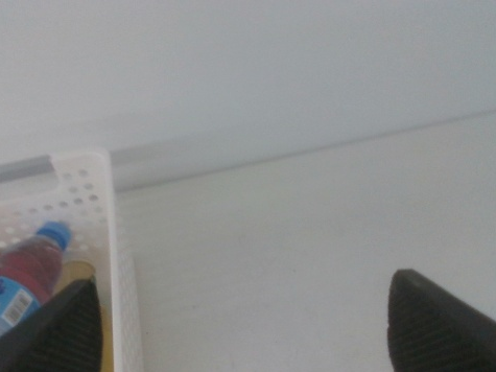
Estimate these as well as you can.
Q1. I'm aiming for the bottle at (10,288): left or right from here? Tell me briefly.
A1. Left, as far as I can tell.

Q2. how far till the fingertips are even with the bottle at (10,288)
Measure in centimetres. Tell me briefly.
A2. Estimated 22.3 centimetres.

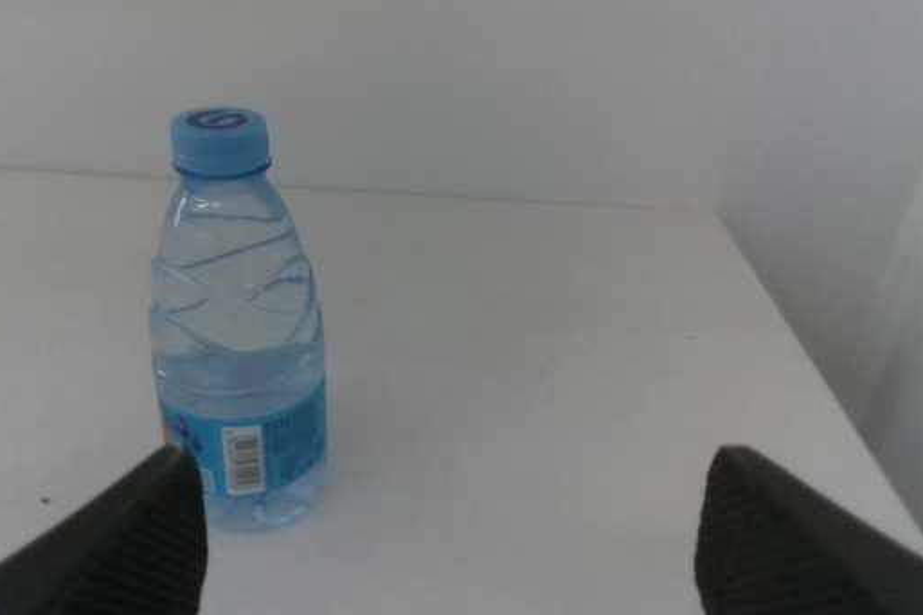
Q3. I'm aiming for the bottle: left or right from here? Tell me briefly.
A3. Left, as far as I can tell.

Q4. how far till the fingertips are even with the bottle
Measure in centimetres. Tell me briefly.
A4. Estimated 16.7 centimetres.

